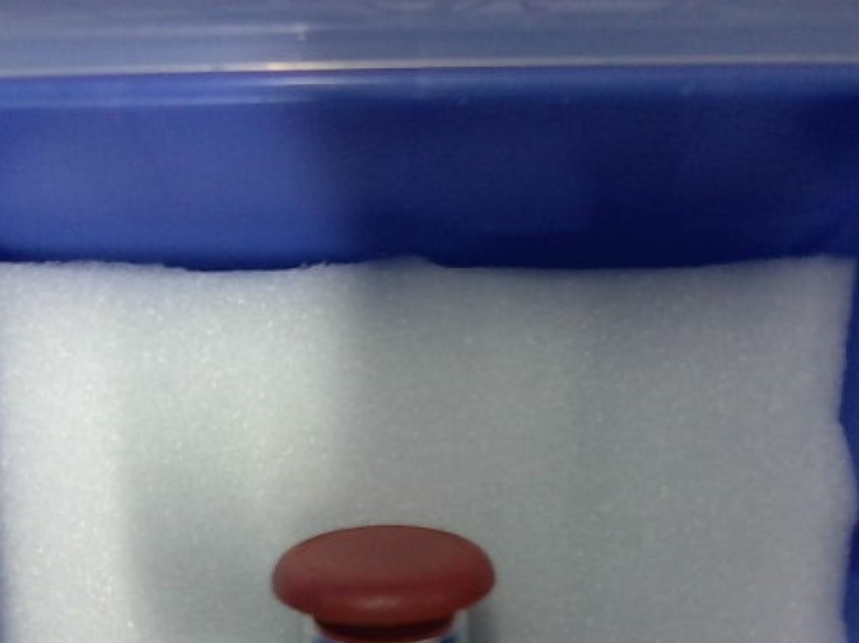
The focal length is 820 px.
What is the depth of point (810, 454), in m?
0.189
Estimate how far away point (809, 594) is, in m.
0.194
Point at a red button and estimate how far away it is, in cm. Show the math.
Position in the image: (372, 582)
Edge pixels: (274, 584), (491, 584)
Size in the image = 491 - 274 = 217 px
Physical size ~ 4.2 cm
Distance = focal length * physical size / size in the image = 820 * 4.2 / 217 = 15.9 cm
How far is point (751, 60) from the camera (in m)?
0.142
